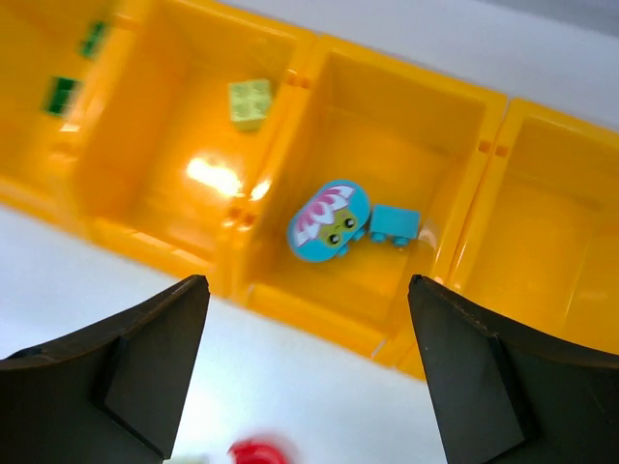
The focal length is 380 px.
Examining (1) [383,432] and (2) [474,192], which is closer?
(2) [474,192]

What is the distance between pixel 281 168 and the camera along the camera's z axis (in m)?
0.22

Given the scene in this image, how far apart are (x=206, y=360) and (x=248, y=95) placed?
0.20 m

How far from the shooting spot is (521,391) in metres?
0.07

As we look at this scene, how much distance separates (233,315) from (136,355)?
0.664ft

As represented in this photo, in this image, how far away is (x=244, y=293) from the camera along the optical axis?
248 millimetres

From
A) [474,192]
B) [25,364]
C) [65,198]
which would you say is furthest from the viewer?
[65,198]

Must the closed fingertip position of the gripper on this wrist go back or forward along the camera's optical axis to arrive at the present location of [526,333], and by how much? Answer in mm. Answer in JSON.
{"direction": "back", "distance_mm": 64}

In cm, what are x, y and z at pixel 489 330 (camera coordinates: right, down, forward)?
(4.3, 2.3, 8.8)

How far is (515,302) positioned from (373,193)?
0.13m

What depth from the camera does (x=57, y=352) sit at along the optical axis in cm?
7.6

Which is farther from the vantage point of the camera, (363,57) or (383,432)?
(383,432)

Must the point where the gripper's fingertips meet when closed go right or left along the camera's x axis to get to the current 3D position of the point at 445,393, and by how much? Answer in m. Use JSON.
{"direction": "right", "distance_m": 0.040}

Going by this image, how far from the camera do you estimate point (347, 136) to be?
0.30m

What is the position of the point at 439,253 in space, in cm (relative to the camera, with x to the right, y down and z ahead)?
(7.4, 1.3, 21.1)

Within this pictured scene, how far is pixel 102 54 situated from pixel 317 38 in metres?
0.14

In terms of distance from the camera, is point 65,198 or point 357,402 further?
point 357,402

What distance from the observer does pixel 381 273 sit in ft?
0.94

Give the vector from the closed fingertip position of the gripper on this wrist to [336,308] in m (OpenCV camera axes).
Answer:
(0.022, 0.037, 0.131)

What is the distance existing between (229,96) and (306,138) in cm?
8.0

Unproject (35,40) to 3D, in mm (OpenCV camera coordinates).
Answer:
(-217, -152, 302)

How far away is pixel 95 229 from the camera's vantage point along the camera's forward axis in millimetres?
261

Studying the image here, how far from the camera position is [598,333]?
23.8 cm

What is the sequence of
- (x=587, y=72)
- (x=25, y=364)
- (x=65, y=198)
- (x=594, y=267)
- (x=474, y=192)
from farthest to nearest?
(x=587, y=72)
(x=594, y=267)
(x=65, y=198)
(x=474, y=192)
(x=25, y=364)

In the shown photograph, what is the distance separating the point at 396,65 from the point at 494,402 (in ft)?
0.65

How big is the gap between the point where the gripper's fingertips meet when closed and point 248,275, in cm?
9.8

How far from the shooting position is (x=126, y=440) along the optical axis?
0.283 feet
